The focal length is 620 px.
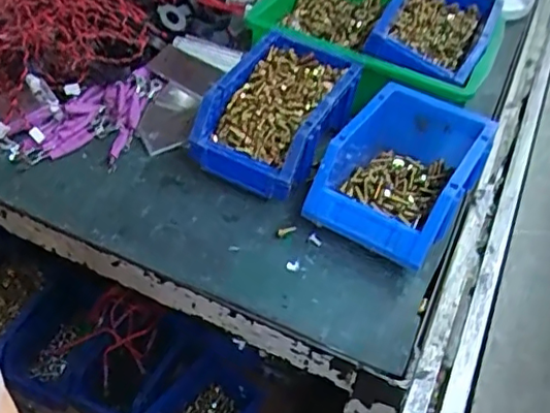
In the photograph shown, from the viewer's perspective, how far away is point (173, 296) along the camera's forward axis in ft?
1.607

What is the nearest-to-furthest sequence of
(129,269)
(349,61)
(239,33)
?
(129,269)
(349,61)
(239,33)

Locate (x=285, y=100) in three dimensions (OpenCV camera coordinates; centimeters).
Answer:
(0.9, -9.7, 56.4)

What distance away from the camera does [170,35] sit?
68.8 centimetres

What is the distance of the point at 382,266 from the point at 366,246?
0.069 ft

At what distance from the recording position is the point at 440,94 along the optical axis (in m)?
0.577

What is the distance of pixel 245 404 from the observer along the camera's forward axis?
829mm

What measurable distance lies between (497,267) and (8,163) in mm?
456

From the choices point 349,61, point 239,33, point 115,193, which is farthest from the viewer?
point 239,33

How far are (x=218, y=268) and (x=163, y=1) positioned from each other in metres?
0.344

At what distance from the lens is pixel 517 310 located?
0.536 m

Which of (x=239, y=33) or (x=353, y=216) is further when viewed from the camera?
(x=239, y=33)

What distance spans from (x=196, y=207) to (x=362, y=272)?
6.11 inches

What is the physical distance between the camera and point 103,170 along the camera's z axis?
1.846ft

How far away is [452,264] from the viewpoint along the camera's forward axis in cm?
55.8

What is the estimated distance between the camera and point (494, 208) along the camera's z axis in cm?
64.1

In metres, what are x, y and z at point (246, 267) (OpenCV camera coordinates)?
(-0.024, 0.050, 0.506)

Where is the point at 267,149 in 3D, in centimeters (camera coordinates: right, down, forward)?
(-0.6, -5.0, 54.1)

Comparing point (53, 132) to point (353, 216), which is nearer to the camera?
point (353, 216)

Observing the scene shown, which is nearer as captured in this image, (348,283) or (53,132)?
(348,283)

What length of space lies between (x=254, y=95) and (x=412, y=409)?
29.3 centimetres

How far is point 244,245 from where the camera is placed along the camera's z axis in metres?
0.516

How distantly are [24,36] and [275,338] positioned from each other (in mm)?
366
